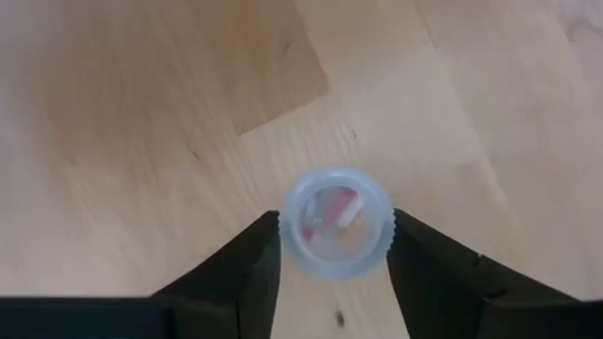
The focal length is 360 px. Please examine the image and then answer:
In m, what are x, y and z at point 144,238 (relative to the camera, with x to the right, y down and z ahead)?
(-0.073, 0.032, 0.166)

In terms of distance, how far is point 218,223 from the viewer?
0.525ft

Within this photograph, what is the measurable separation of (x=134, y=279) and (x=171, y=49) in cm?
10.9

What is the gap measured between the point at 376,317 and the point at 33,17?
22.1 cm

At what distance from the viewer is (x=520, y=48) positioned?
139 mm

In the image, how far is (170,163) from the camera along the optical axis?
6.49 inches

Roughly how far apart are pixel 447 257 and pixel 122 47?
170mm

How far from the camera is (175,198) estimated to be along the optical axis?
0.164m

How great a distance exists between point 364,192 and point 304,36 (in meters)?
0.083

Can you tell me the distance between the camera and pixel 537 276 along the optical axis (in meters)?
0.136

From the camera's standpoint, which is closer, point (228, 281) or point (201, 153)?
point (228, 281)

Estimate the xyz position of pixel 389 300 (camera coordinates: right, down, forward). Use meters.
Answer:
(0.035, 0.053, 0.146)

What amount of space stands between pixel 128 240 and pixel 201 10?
11.3 cm

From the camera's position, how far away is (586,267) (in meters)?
0.133

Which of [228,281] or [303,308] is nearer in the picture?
[228,281]

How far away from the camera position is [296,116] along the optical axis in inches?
6.10

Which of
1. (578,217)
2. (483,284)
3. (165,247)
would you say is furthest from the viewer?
(165,247)

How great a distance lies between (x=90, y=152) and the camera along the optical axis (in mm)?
172

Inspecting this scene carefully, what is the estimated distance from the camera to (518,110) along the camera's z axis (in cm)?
13.9

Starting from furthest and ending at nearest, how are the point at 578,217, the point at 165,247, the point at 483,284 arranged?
1. the point at 165,247
2. the point at 578,217
3. the point at 483,284

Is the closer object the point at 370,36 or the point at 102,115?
the point at 370,36

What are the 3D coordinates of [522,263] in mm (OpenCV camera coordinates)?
(84, 35, 137)

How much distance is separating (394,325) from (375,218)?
66mm
